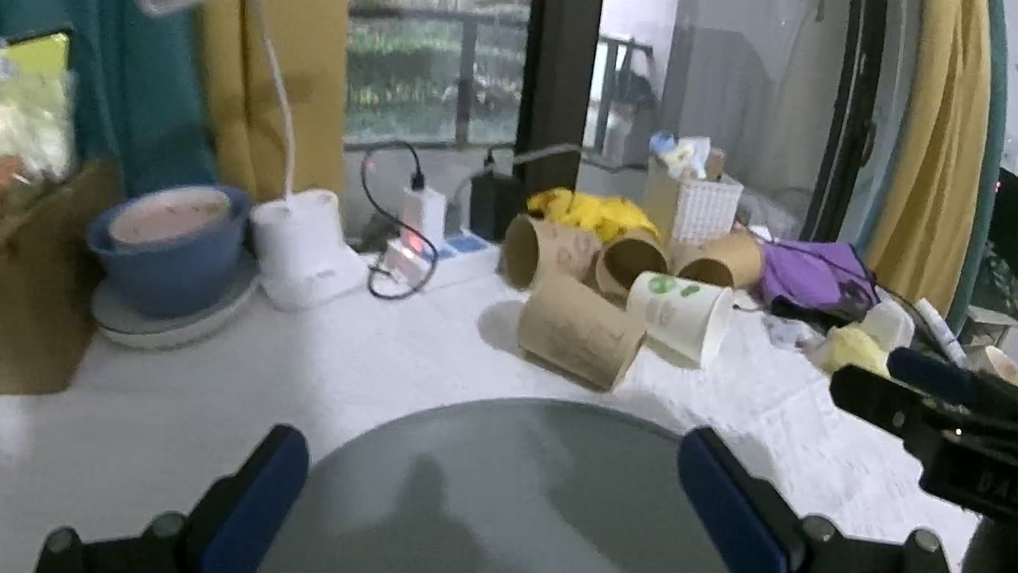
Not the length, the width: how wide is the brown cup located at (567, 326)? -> 62 mm
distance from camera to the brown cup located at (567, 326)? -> 318 mm
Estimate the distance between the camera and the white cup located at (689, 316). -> 342 mm
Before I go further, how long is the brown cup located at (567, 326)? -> 88 mm
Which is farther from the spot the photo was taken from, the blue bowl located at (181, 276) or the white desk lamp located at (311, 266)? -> the white desk lamp
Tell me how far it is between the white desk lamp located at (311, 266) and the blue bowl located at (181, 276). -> 135 mm
